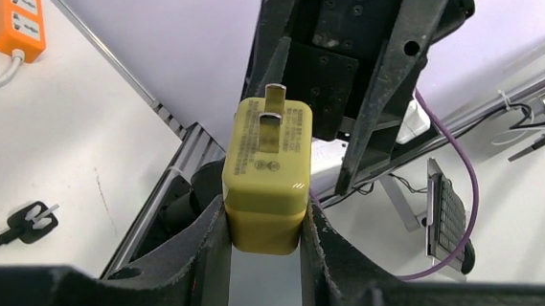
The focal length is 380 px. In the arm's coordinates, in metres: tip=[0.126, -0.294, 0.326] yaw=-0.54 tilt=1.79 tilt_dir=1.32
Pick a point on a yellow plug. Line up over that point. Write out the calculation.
Yellow plug: at (267, 178)
Spot straight below the gripper: below the picture
Offset right in the picture ~ -0.024 m
Offset up in the picture ~ -0.027 m (as if seen from straight overhead; perspective puts the point's pixel above the landing spot)
Picture right, in the arm's axes = (cos(yaw), sin(yaw)) = (cos(-0.54), sin(-0.54)) = (0.858, -0.514)
Picture up, in the arm's axes = (-sin(yaw), cos(yaw)) = (0.514, 0.858)
Move = offset right * picture right + offset up * picture up = -0.024 * (0.858, -0.514) + (-0.027) * (0.514, 0.858) = (-0.034, -0.011) m
New position = tip + move = (0.126, -0.294) + (-0.034, -0.011) = (0.092, -0.305) m
Distance to move = sqrt((-0.034)**2 + (-0.011)**2) = 0.036 m
Lined up before moving (within 0.02 m)? 0.036 >= 0.02, so no
